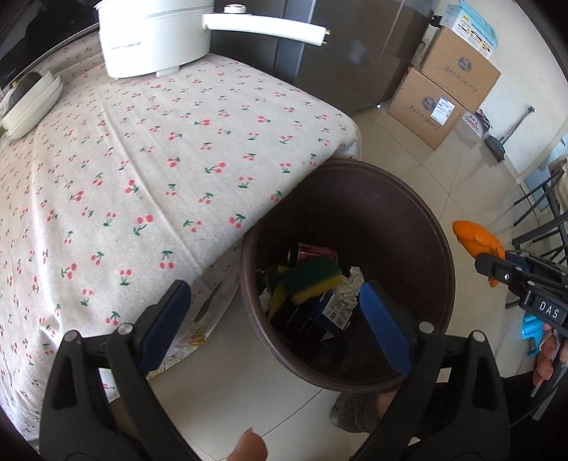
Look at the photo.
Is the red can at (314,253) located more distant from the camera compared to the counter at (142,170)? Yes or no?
Yes

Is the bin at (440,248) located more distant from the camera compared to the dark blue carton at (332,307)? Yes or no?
No

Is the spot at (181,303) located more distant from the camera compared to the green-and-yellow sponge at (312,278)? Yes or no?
No

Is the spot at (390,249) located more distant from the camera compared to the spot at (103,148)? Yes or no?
Yes

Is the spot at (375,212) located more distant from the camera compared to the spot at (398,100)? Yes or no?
No

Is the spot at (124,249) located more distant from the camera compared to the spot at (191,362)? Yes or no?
No

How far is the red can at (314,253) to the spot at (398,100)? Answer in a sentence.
Measured point to point, the red can at (314,253) and the spot at (398,100) are 0.952 m apart.

